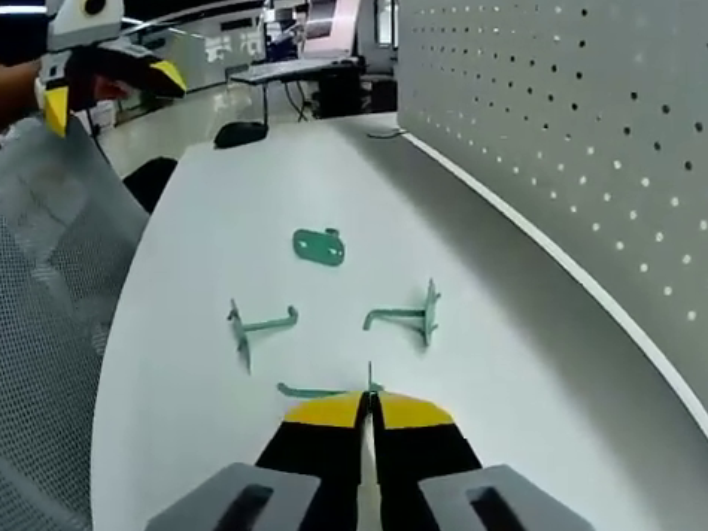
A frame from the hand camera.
Input: the table near (197, 266) or the pegboard near (611, 103) nearer to camera
Output: The pegboard
Input: What's the camera's distance to the plate near (318, 246)?
Output: 24.0 cm
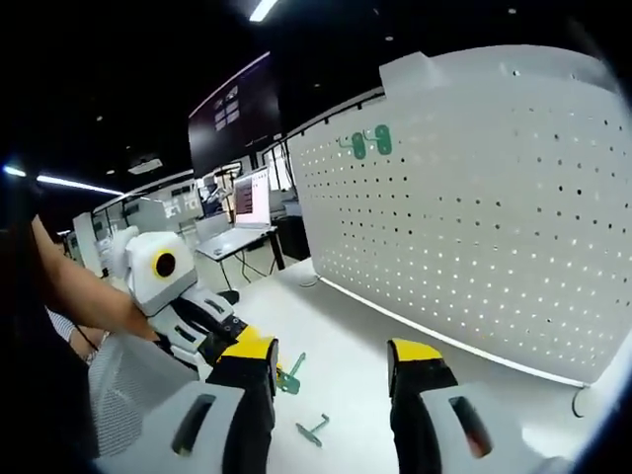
Input: the pegboard near (464, 208) or the point at (458, 127) nearer to camera
Output: The point at (458, 127)
Input: What's the camera's distance to the point at (425, 383)?
Output: 6.2 cm
